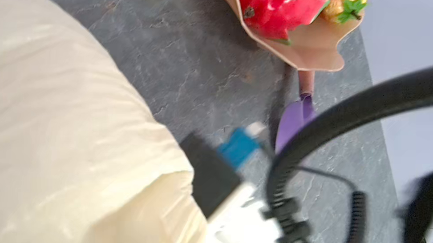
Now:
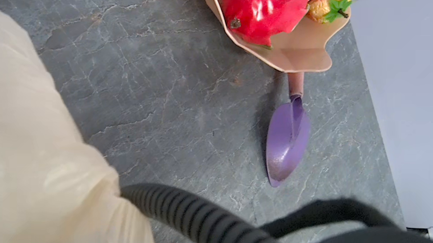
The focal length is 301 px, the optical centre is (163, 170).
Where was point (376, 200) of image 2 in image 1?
[377, 201]
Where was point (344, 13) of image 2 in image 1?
[357, 15]
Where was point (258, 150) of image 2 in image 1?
[267, 148]
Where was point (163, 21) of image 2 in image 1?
[178, 12]
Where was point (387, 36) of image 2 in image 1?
[394, 37]
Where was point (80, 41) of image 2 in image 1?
[93, 30]
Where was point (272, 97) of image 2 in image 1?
[281, 95]
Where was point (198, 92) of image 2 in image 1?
[210, 87]
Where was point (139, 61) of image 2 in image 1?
[153, 52]
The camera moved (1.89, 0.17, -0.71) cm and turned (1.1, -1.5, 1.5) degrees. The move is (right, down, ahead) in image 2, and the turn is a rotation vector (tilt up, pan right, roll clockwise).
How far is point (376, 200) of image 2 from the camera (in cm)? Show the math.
Same point in image 1: (377, 201)
Lens distortion: small
Corrected for the turn = (377, 201) rotated by (-1.1, 1.5, -1.5) degrees = (390, 202)
Shift in x = 390 - 376 = 14 px
Pixels from centre = 390 - 163 = 227 px
Depth = (focal length * move right - pixels from centre * move ahead) / shift = (301 * 1.89 - 227 * (-0.71)) / 14 = (568.89 - (-161.17)) / 14 = 730.06 / 14 = 52.1 cm
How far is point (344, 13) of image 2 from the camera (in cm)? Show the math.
Same point in image 1: (357, 15)
Lens distortion: small, but non-square pixels can throw off triangulation
Depth by eye ~ 36.4 cm
